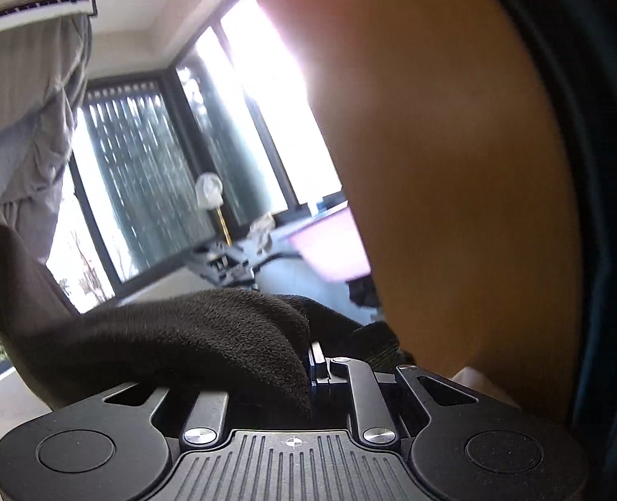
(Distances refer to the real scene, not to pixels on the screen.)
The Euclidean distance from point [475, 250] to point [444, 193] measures 7.3cm.
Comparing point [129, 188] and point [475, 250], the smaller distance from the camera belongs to point [475, 250].
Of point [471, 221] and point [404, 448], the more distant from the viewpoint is point [471, 221].
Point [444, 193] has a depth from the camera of 31.0cm.
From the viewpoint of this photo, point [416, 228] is 35.0cm away.
